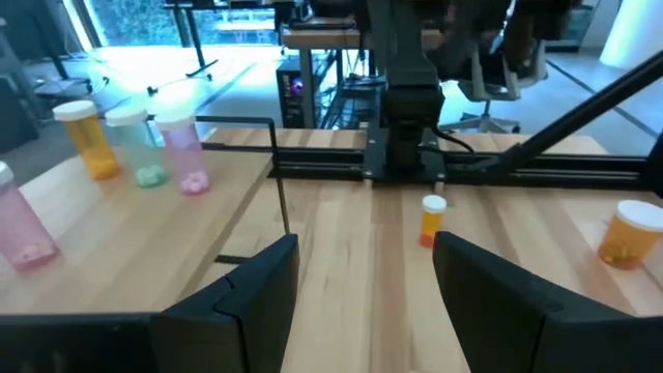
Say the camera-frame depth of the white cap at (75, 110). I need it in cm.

25.1 centimeters.

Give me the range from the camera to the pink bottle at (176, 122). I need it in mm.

228 millimeters.

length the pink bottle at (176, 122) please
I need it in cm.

6.3 centimeters.

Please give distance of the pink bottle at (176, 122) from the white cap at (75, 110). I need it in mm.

92 millimeters.

